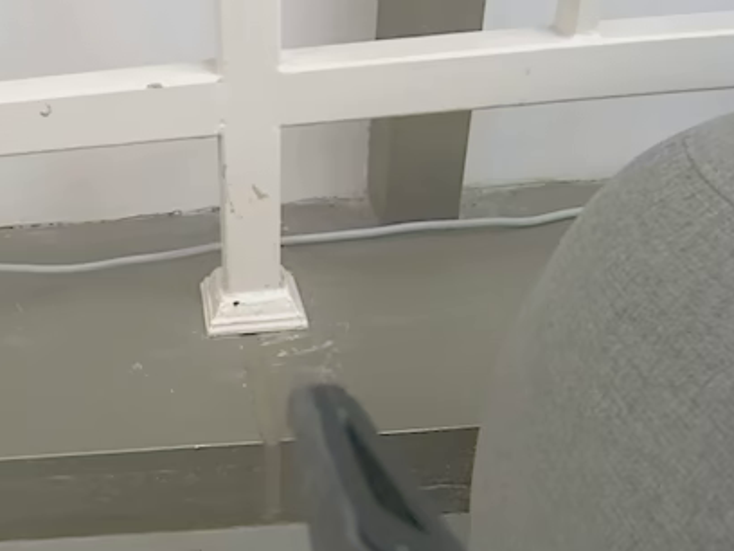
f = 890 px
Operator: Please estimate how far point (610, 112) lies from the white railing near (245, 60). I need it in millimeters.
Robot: Straight line: 424mm.
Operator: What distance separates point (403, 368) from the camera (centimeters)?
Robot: 62.9cm or so.
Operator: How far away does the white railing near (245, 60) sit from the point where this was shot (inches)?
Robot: Close to 22.4in.
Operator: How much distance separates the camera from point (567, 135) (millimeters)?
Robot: 892mm.
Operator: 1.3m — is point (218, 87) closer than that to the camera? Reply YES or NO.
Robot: YES
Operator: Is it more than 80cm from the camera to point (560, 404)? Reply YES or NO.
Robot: NO
